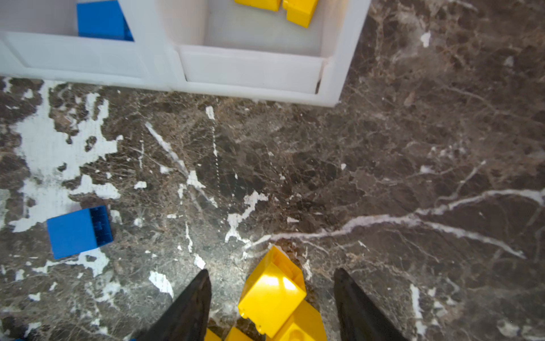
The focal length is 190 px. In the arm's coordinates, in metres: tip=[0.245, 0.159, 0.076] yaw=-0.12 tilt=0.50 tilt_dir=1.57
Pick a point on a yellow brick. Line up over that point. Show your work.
Yellow brick: pixel (303, 326)
Where the gripper would land: (274, 236)
Offset right in the image ≈ 0.021 m
Offset up in the image ≈ -0.048 m
Image right, in the arm's axes = (cos(yaw), sin(yaw)) = (cos(-0.12), sin(-0.12)) = (0.993, -0.120)
Image up, in the arm's axes = (-sin(yaw), cos(yaw)) = (0.120, 0.993)
Move = offset right × image right + offset up × image up = 0.021 × (0.993, -0.120) + (-0.048) × (0.120, 0.993) = (0.015, -0.050) m
New position = tip + move = (0.245, 0.159) + (0.015, -0.050) = (0.260, 0.109) m
Distance to move = √(0.015² + (-0.050)²) = 0.052 m
Lined up to begin with (within 0.02 m)? 0.052 ≥ 0.02, so no
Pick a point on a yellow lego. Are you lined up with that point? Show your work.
Yellow lego: pixel (275, 290)
Where the gripper would land: (274, 236)
Offset right in the image ≈ 0.002 m
Offset up in the image ≈ -0.026 m
Image right, in the arm's axes = (cos(yaw), sin(yaw)) = (cos(-0.12), sin(-0.12)) = (0.993, -0.120)
Image up, in the arm's axes = (-sin(yaw), cos(yaw)) = (0.120, 0.993)
Move = offset right × image right + offset up × image up = 0.002 × (0.993, -0.120) + (-0.026) × (0.120, 0.993) = (-0.001, -0.026) m
New position = tip + move = (0.245, 0.159) + (-0.001, -0.026) = (0.244, 0.133) m
Distance to move = √((-0.001)² + (-0.026)²) = 0.026 m
Lined up (within 0.02 m)? 0.026 ≥ 0.02, so no
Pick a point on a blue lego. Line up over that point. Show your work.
Blue lego: pixel (80, 231)
Where the gripper would land: (274, 236)
Offset right in the image ≈ -0.157 m
Offset up in the image ≈ 0.007 m
Image right, in the arm's axes = (cos(yaw), sin(yaw)) = (cos(-0.12), sin(-0.12)) = (0.993, -0.120)
Image up, in the arm's axes = (-sin(yaw), cos(yaw)) = (0.120, 0.993)
Move = offset right × image right + offset up × image up = -0.157 × (0.993, -0.120) + 0.007 × (0.120, 0.993) = (-0.155, 0.026) m
New position = tip + move = (0.245, 0.159) + (-0.155, 0.026) = (0.090, 0.185) m
Distance to move = √((-0.155)² + 0.026²) = 0.157 m
Lined up to begin with (within 0.02 m)? 0.157 ≥ 0.02, so no
